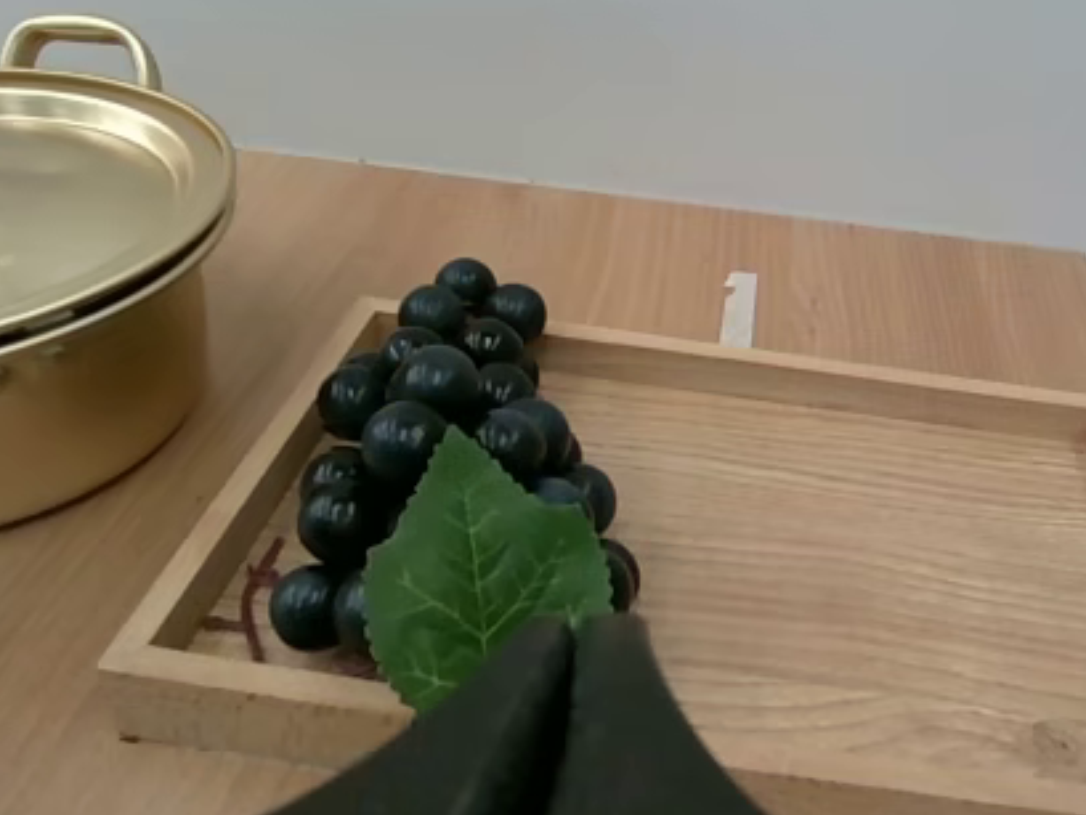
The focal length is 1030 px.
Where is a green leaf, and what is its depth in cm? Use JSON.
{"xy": [484, 556], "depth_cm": 22.2}
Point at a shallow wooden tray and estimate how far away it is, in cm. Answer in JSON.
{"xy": [920, 606], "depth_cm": 28.3}
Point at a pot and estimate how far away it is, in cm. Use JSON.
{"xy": [35, 216], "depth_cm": 28.0}
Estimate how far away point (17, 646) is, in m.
0.26
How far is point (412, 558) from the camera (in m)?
0.21
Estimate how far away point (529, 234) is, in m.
0.45
